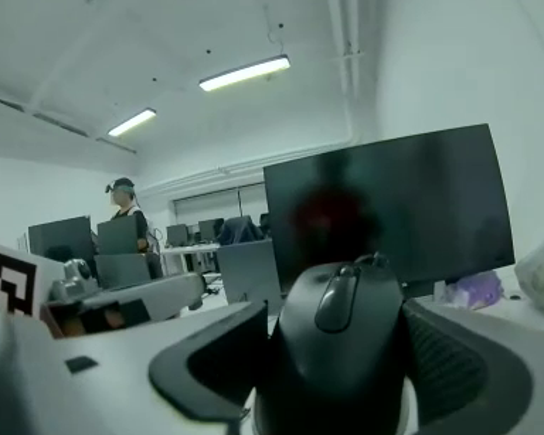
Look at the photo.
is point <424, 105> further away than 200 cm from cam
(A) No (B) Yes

(A) No

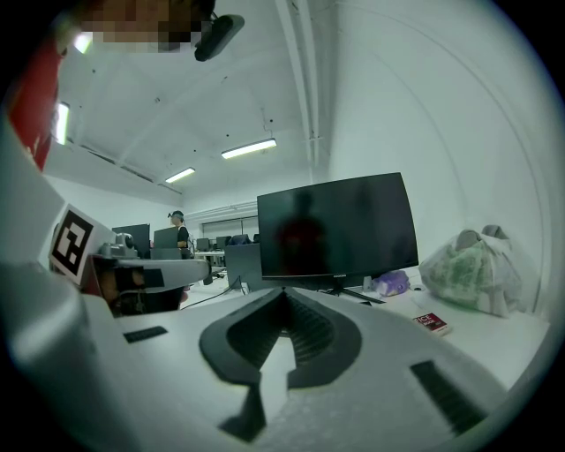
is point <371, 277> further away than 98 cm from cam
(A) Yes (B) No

(B) No

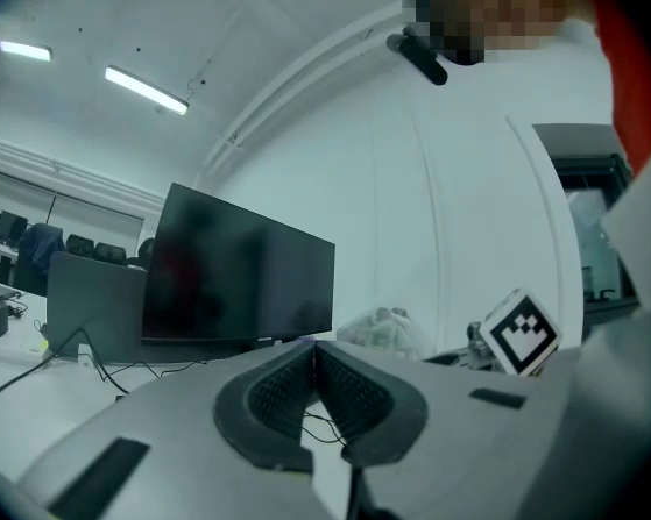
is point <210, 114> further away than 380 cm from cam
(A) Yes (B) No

(B) No

